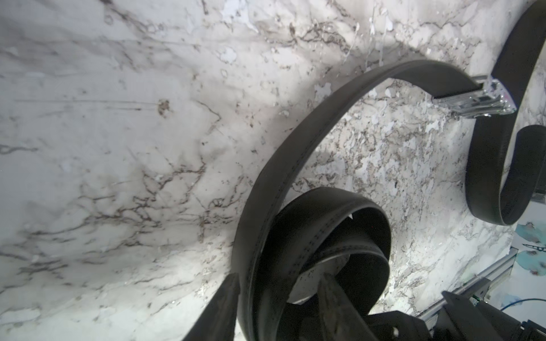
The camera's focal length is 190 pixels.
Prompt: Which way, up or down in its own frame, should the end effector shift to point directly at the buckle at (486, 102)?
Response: Go up.

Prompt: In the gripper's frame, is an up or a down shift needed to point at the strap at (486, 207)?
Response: It's down.

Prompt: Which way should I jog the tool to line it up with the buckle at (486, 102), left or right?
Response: Right, as far as I can tell.

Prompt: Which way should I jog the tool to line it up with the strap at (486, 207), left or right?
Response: Right, as far as I can tell.

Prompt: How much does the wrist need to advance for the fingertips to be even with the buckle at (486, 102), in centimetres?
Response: About 13.2 cm.

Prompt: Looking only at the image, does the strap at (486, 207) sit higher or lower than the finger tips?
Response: The strap at (486, 207) is higher in the image.

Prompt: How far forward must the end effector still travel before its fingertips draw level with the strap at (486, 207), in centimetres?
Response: The strap at (486, 207) is 16.2 cm ahead.

